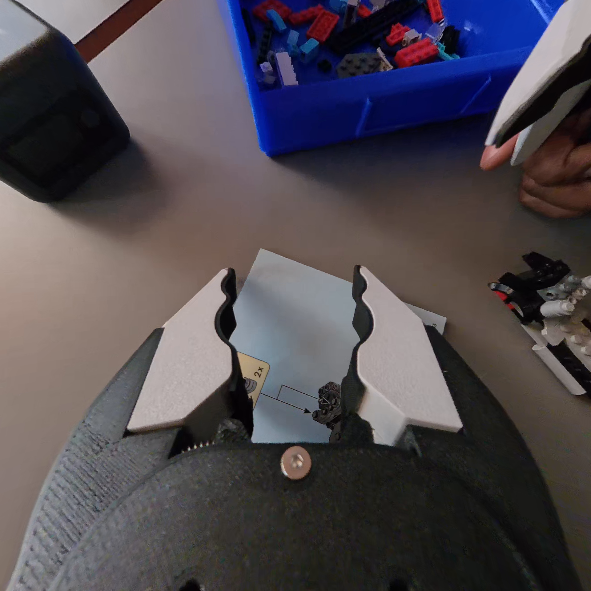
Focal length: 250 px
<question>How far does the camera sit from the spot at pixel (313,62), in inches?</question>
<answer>8.0</answer>
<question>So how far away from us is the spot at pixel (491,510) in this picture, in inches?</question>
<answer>1.9</answer>
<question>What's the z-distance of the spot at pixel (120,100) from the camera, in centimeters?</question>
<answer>18.3</answer>
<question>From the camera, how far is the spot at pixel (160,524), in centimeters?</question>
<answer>4.3</answer>
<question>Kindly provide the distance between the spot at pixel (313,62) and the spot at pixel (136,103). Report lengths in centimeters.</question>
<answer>14.2</answer>
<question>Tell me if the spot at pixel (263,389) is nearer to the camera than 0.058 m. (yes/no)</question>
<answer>No</answer>
